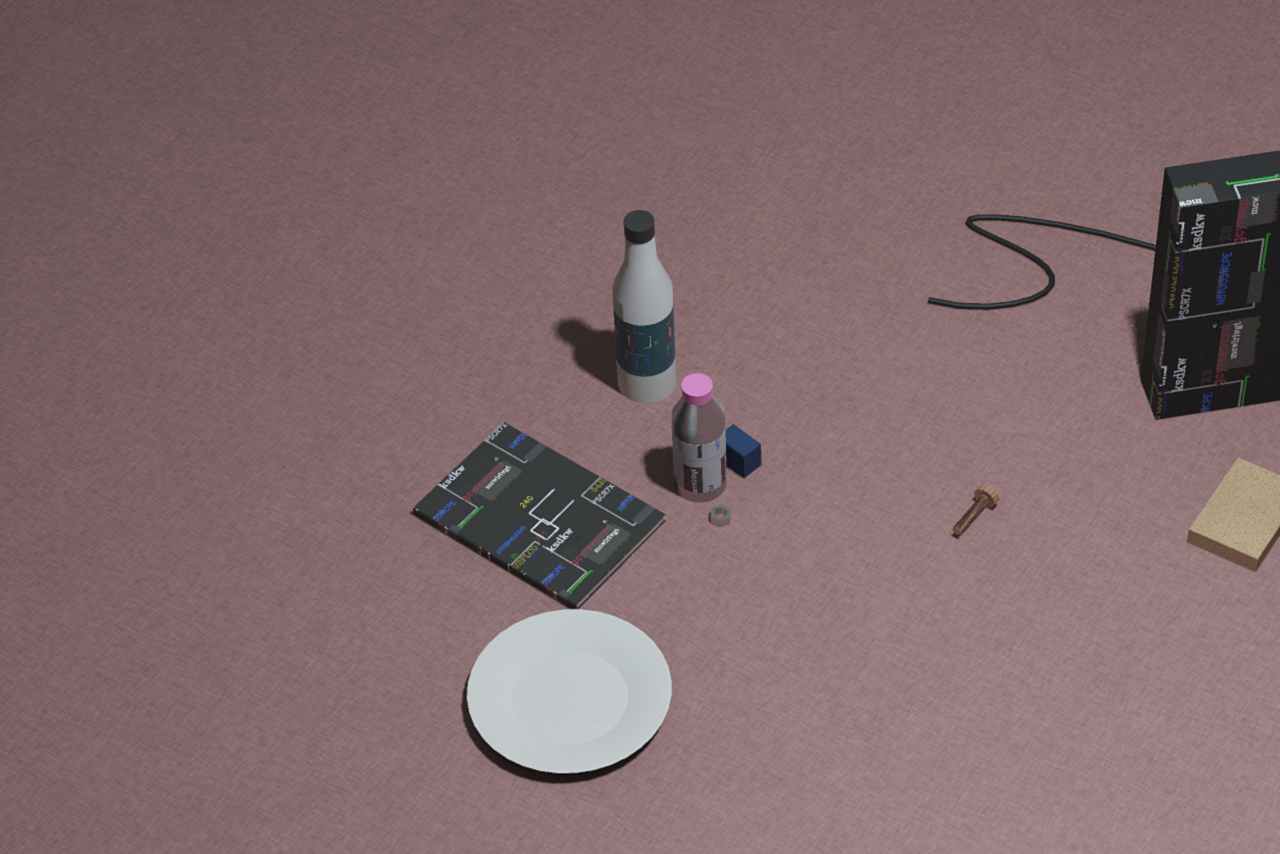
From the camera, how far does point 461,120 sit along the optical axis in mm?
3640

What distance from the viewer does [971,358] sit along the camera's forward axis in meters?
3.374

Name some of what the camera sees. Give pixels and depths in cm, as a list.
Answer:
- bottle (643,316): 325.3 cm
- book (539,515): 323.9 cm

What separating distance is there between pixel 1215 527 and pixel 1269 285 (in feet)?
0.788

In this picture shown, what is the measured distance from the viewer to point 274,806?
9.946 feet

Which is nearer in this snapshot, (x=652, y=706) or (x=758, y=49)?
(x=652, y=706)

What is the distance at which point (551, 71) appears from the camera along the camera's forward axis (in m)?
3.688

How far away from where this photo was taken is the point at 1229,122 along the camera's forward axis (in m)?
3.593

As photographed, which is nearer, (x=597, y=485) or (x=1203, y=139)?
(x=597, y=485)

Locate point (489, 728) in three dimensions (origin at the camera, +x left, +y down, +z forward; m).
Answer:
(0.140, 0.281, 3.064)

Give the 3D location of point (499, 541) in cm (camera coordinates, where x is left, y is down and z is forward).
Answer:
(13.7, 11.2, 321.9)

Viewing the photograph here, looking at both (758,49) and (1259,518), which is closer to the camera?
(1259,518)

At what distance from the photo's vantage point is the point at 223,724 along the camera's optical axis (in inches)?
121.90

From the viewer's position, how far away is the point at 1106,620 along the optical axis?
10.305ft

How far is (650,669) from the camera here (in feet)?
10.187

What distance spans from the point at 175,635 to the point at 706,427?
0.549 meters

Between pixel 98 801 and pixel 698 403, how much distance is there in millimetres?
679

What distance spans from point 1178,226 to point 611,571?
636mm
